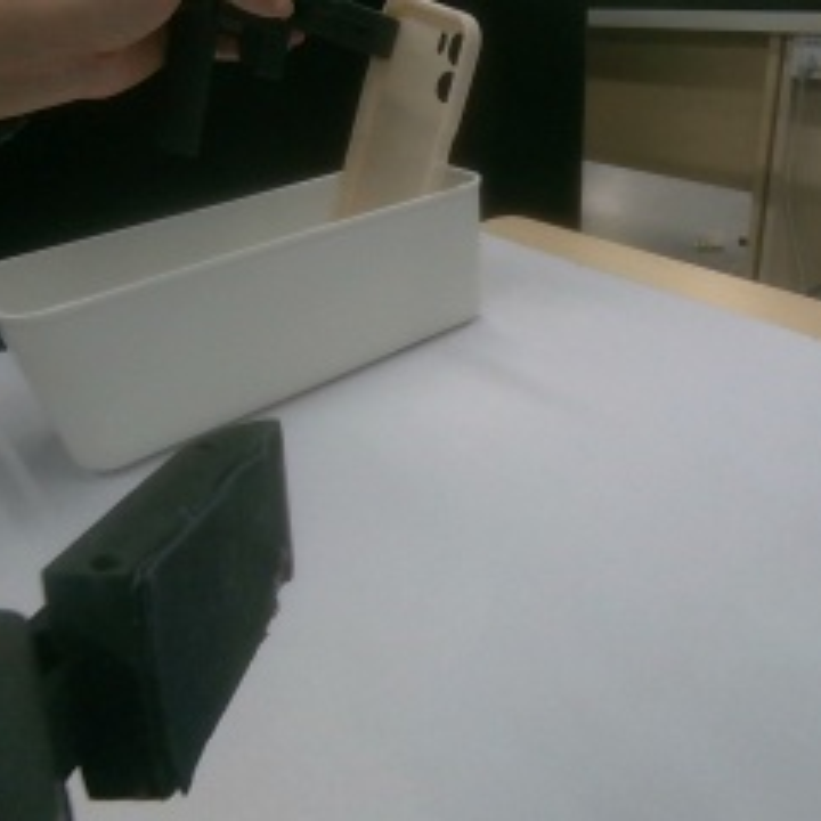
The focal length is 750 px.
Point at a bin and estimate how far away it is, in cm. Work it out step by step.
Position in the image: (241, 299)
Endpoints: (25, 372), (475, 256)
Size in pixels = √((475 - 25)² + (372 - 256)²) = 465 px
Actual size ≈ 25.3 cm
Distance from the camera = focal length · actual size / size in pixels = 750 · 25.3 / 465 = 40.8 cm
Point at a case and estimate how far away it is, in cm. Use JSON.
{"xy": [408, 111], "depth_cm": 45.7}
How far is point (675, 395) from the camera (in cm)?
41.0
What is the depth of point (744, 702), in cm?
24.6
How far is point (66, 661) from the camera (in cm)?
6.2
